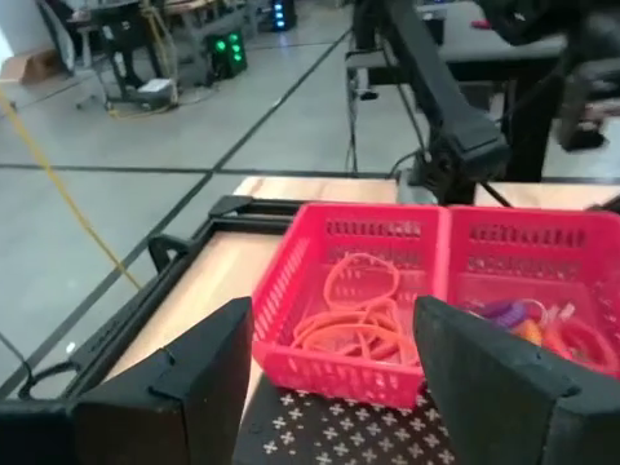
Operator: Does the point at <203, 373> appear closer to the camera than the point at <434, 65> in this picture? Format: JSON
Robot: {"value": true}
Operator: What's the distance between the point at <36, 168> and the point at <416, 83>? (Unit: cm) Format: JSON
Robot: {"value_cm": 362.2}
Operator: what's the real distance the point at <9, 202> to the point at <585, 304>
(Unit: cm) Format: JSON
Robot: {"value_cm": 345.7}
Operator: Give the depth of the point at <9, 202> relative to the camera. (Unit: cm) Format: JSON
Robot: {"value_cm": 285.2}
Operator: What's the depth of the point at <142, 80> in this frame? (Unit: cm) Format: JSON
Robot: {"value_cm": 444.9}
